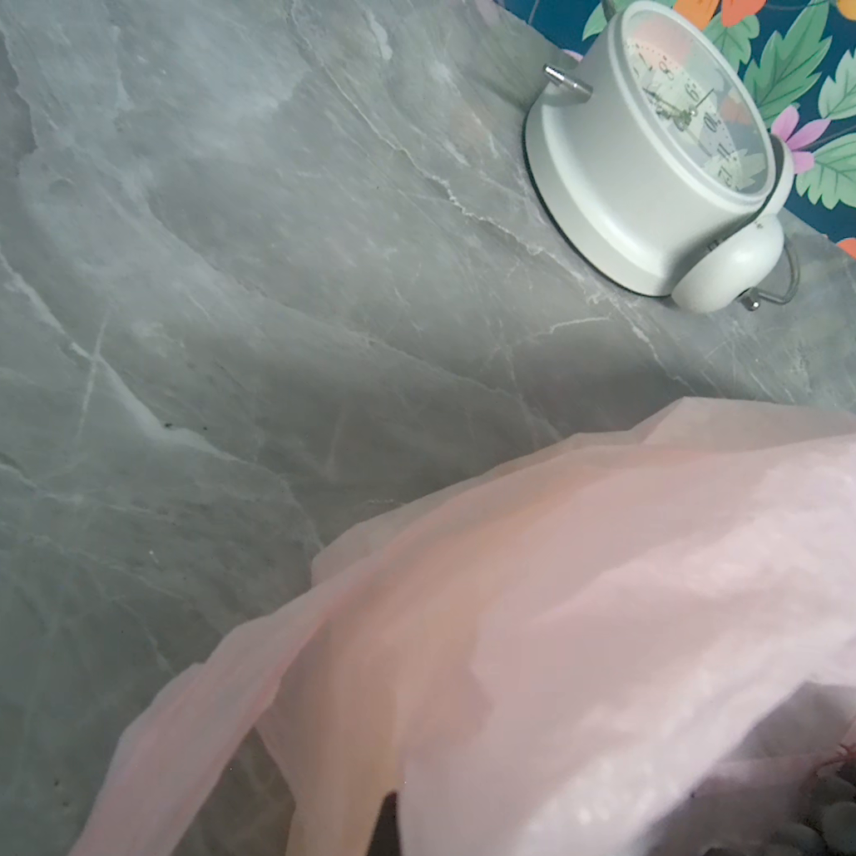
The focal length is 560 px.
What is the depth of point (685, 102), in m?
0.269
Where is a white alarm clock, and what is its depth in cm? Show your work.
Position in the image: (663, 171)
Edges: (580, 62), (757, 296)
Apparent span = sqrt((757 - 580)^2 + (296 - 62)^2) = 293 px
Physical span ≈ 12.6 cm
Depth = focal length * physical span / apparent span = 560 * 12.6 / 293 = 24.1 cm
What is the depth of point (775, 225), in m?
0.246
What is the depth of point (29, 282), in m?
0.148
